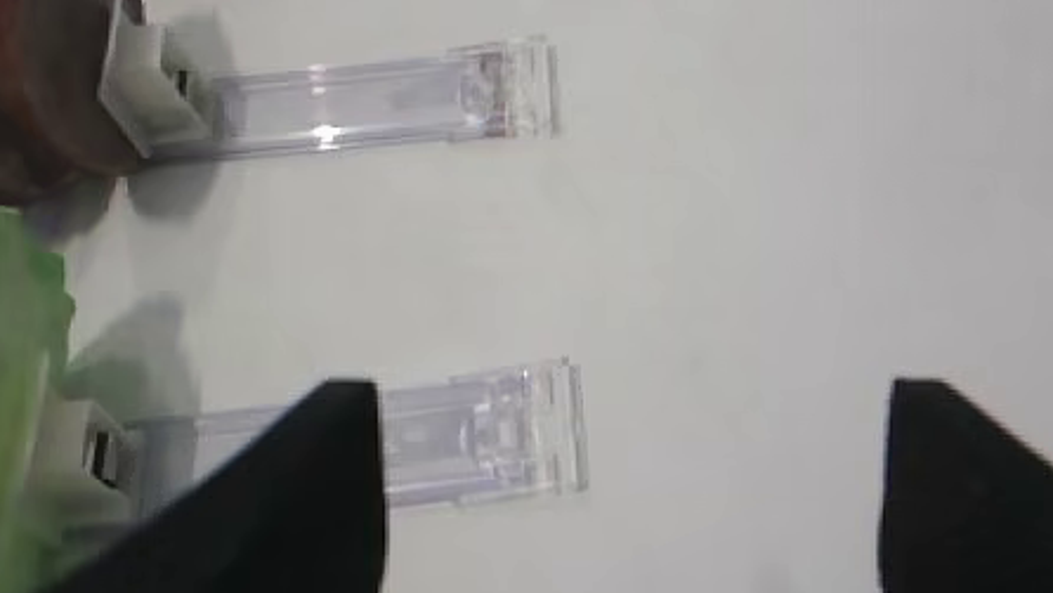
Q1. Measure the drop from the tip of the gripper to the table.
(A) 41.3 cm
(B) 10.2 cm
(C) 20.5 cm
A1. C

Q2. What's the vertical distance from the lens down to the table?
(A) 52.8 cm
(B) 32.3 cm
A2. B

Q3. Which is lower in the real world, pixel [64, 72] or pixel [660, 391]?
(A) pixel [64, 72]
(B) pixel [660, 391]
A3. B

